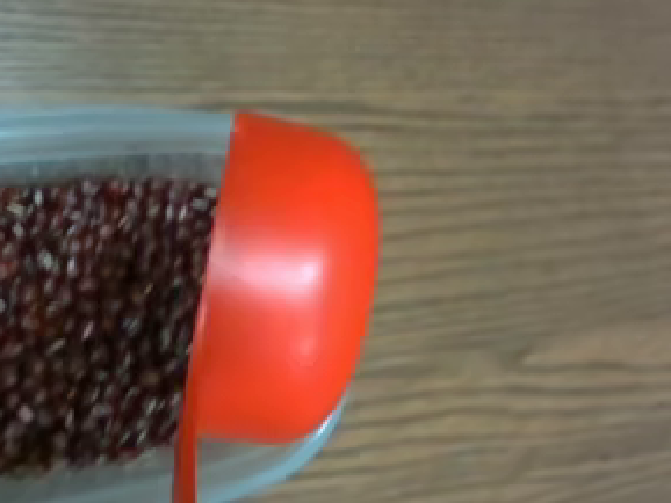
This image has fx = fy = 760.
Input: Estimate how far from the lens the spot at pixel x=379, y=462 is. Roughly is fine. Don't use digits.
Output: thirty-three centimetres
Input: Next, the distance between the spot at pixel x=103, y=295 and the spot at pixel x=607, y=381. Roughly is fine. Don't use digits.
Output: twenty-eight centimetres
Input: Which of these two is further from the camera: the spot at pixel x=607, y=381, the spot at pixel x=386, y=66?
Output: the spot at pixel x=607, y=381
Input: Which is closer to where the photo was taken from, the spot at pixel x=179, y=61 or the spot at pixel x=574, y=411?
Output: the spot at pixel x=179, y=61
